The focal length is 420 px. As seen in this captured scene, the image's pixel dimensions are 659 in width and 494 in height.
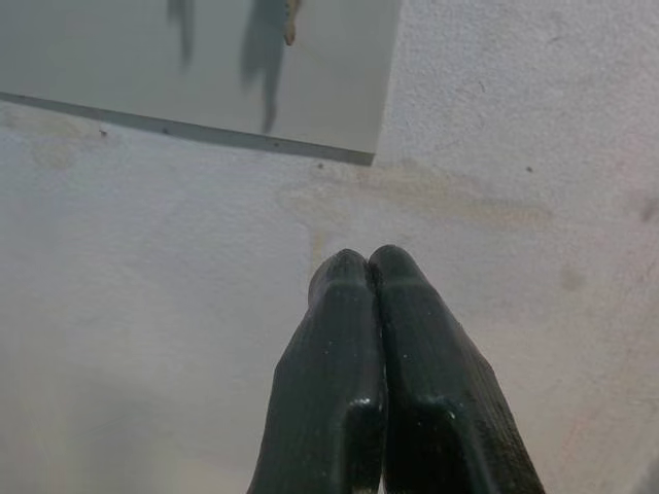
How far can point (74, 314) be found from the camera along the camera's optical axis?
40.9 cm

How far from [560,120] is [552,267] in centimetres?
10.2

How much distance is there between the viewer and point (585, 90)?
0.804 feet

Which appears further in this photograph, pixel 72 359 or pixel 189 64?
pixel 72 359

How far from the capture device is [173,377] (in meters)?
0.417

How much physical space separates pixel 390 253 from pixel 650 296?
0.969 feet

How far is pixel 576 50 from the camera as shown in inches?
9.34

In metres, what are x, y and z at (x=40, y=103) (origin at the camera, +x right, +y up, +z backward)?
(-0.216, 0.108, -0.317)

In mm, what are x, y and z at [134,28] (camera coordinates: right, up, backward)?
(-126, 144, -275)

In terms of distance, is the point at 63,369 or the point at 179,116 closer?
the point at 179,116

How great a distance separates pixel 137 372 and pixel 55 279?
0.120 meters

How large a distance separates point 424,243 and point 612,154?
129 mm

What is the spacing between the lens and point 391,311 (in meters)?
0.072

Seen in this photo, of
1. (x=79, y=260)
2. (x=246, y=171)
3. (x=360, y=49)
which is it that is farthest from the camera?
(x=79, y=260)

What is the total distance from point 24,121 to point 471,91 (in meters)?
0.333

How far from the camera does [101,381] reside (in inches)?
17.43

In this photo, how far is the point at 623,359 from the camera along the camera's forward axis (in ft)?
1.039

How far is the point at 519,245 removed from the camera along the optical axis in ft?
0.961

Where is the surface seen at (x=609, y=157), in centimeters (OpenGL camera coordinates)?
(17.7, 5.5, -25.8)

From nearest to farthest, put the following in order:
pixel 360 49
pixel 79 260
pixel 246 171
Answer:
1. pixel 360 49
2. pixel 246 171
3. pixel 79 260

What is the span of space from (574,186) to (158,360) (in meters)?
0.387

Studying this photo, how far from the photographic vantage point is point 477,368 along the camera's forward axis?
0.063 metres

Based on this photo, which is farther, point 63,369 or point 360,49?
point 63,369
